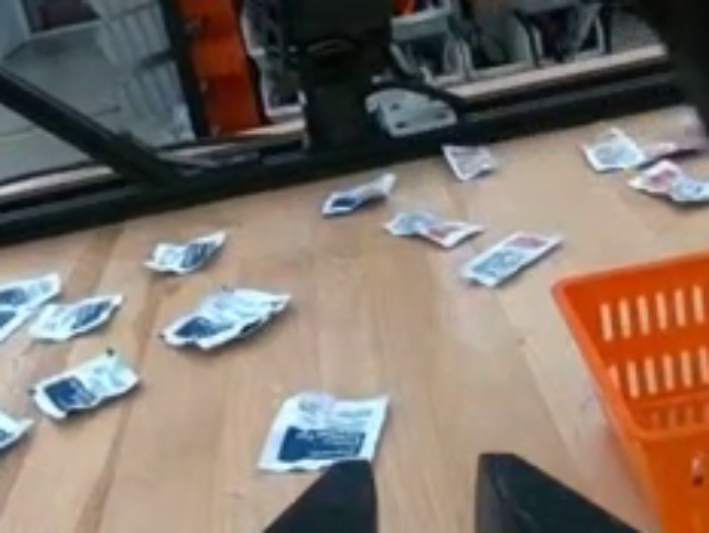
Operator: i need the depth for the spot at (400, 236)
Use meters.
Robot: 0.608 meters
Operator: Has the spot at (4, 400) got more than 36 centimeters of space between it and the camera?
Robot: Yes
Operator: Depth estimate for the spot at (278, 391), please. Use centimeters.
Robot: 46.0 centimeters
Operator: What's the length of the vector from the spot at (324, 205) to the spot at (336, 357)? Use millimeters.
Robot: 221 millimeters
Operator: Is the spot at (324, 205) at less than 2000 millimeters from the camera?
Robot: Yes
